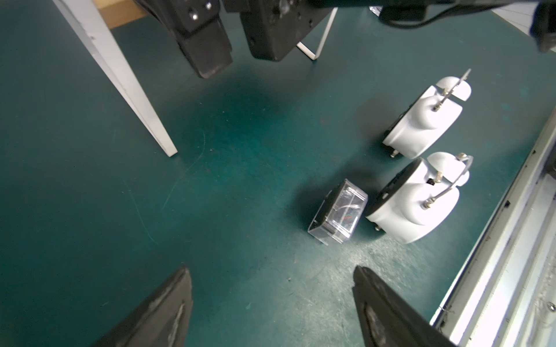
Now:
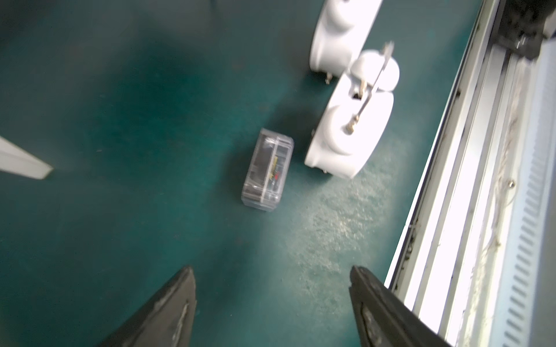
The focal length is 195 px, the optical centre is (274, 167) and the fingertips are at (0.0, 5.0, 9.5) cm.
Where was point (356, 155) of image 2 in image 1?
[423, 226]
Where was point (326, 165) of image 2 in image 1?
[388, 225]
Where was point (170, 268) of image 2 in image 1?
[236, 260]
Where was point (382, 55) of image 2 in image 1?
[460, 161]
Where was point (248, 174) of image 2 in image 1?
[329, 209]
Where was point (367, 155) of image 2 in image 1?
[428, 230]
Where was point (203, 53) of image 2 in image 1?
[299, 103]
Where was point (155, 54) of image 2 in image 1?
[265, 93]
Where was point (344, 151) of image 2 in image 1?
[418, 221]
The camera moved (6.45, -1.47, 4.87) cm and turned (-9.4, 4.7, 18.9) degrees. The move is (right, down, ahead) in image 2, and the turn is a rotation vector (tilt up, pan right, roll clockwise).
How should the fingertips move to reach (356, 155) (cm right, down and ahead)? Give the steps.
In image 1: (423, 226)
Lens distortion: small
With the camera's turn undone = (423, 226) rotated by (9.4, -4.7, -18.9) degrees = (402, 146)
Shift in x = 402 - 356 = 46 px
Pixels from centre = 402 - 274 = 128 px
Depth = (focal length * move right - pixels from centre * move ahead) / shift = (195 * 6.45 - 128 * 4.87) / 46 = (1257.75 - 623.36) / 46 = 634.39 / 46 = 13.8 cm
Right of the camera = (x - centre x) * depth / focal length = (356 - 274) * 13.8 / 195 = 5.8 cm
Down from the camera = (y - centre y) * depth / focal length = (155 - 167) * 13.8 / 195 = -0.8 cm
Offset = (right, down, depth) - fingertips = (5.8, -0.8, 13.8) - (0.0, 5.0, 9.5) = (5.8, -5.8, 4.3) cm
Is that point where the fingertips would close? no
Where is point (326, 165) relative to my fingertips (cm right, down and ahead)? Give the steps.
In image 1: (388, 225)
Lens distortion: small
With the camera's turn undone = (388, 225) rotated by (9.4, -4.7, -18.9) degrees = (372, 156)
Shift in x = 372 - 326 = 46 px
Pixels from centre = 372 - 274 = 98 px
Depth = (focal length * move right - pixels from centre * move ahead) / shift = (195 * 6.45 - 98 * 4.87) / 46 = (1257.75 - 477.26) / 46 = 780.49 / 46 = 17.0 cm
Right of the camera = (x - centre x) * depth / focal length = (326 - 274) * 17.0 / 195 = 4.5 cm
Down from the camera = (y - centre y) * depth / focal length = (165 - 167) * 17.0 / 195 = -0.2 cm
Offset = (right, down, depth) - fingertips = (4.5, -0.2, 17.0) - (0.0, 5.0, 9.5) = (4.5, -5.2, 7.5) cm
Is that point where the fingertips would close? no
